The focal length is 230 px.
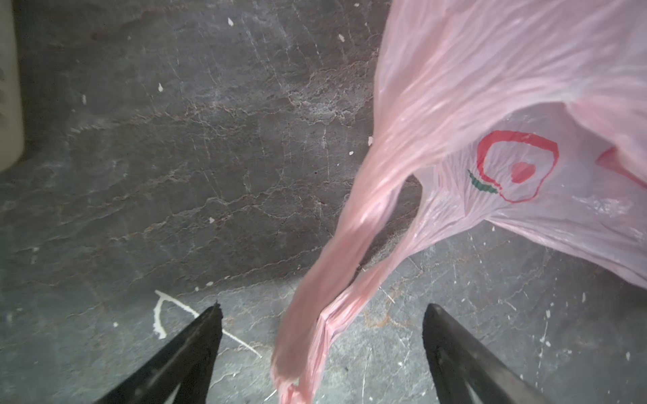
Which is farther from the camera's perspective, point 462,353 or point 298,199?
point 298,199

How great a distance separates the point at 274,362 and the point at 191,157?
0.409ft

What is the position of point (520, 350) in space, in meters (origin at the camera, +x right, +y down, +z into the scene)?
(0.144, 0.108, 0.165)

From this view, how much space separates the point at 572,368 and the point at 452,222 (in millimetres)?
145

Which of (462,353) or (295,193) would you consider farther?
(295,193)

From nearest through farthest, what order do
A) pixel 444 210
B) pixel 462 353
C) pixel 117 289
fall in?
pixel 462 353 → pixel 117 289 → pixel 444 210

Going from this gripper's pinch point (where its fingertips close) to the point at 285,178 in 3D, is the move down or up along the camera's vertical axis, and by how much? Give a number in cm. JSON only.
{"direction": "up", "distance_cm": 5.9}

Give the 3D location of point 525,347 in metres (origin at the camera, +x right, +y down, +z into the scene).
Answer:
(0.149, 0.107, 0.166)

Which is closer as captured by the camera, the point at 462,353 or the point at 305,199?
the point at 462,353

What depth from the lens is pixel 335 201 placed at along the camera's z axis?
147mm

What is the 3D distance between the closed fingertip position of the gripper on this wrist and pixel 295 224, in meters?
0.059

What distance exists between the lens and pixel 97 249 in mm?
123

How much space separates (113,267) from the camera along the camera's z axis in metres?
0.124

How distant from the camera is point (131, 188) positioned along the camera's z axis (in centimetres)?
12.8

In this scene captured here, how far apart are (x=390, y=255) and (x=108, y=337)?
0.167 meters

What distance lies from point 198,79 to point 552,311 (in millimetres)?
293

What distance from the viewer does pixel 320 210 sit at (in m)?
0.145

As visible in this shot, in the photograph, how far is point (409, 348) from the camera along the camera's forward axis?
0.150 metres

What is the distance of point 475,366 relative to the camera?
0.213 feet

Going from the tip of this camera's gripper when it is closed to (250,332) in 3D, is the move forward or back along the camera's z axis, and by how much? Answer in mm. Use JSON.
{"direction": "forward", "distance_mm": 38}

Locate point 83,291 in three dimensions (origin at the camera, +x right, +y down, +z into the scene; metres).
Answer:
(-0.128, 0.050, 0.121)

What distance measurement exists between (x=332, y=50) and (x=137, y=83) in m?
0.120

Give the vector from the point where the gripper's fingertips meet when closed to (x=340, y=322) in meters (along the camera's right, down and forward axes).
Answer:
(0.011, 0.026, 0.047)

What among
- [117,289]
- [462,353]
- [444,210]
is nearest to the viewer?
[462,353]

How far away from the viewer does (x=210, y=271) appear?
0.132 m

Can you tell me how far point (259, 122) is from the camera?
142 millimetres

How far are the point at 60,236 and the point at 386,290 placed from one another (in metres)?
0.189
